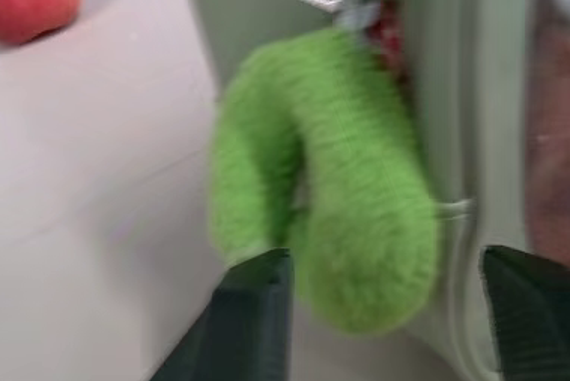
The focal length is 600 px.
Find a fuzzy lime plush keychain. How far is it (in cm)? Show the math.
Position in the image: (313, 116)
Edges: (274, 43), (354, 332)
Size in the image = √((354 − 274)² + (332 − 43)²) = 300 px
True size ≈ 6.1 cm
Distance = focal length × true size / size in the image = 600 × 6.1 / 300 = 12.2 cm
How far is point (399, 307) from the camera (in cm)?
10.1
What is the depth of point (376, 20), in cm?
11.5
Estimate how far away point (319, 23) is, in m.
0.120
